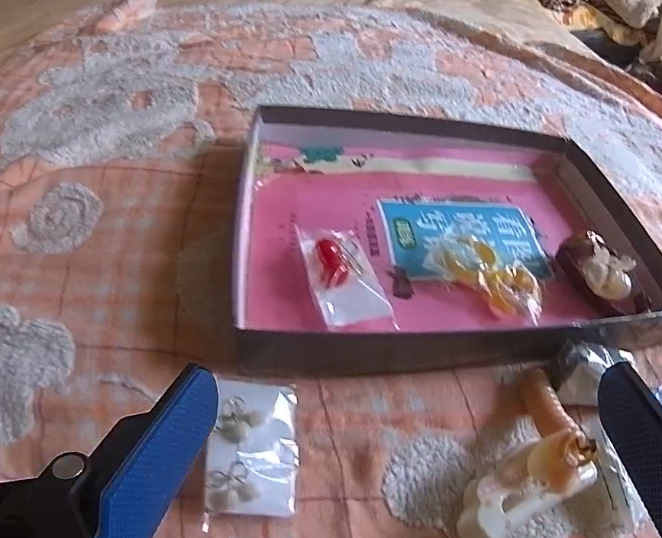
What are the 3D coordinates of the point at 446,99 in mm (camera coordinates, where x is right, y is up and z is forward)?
(129, 195, 505)

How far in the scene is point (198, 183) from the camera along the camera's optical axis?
34.0 centimetres

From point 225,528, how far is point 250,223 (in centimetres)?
19.7

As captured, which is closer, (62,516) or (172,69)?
(62,516)

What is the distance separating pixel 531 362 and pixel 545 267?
0.090m

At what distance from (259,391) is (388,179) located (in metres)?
0.219

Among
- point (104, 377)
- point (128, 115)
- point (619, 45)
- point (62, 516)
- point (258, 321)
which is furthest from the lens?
point (619, 45)

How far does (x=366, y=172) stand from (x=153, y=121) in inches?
7.91

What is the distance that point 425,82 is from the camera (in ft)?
1.759

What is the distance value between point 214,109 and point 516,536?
0.408 m

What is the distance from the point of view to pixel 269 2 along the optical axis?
71.9cm

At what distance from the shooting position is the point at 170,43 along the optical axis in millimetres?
532

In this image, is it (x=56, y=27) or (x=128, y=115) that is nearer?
(x=128, y=115)

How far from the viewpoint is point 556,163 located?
414 mm

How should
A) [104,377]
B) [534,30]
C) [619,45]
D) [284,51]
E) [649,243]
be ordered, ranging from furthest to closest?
1. [619,45]
2. [534,30]
3. [284,51]
4. [649,243]
5. [104,377]

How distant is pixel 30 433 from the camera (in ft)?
0.644

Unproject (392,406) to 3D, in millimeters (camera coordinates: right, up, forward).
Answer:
(30, -71, 234)

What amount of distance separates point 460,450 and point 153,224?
0.238 meters

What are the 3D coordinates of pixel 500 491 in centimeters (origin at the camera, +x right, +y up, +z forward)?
(7.3, -10.3, 18.8)

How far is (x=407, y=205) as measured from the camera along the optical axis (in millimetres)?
349

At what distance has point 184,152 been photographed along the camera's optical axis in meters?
0.366

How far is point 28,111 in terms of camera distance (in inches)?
15.75

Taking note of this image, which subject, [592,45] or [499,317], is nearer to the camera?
[499,317]
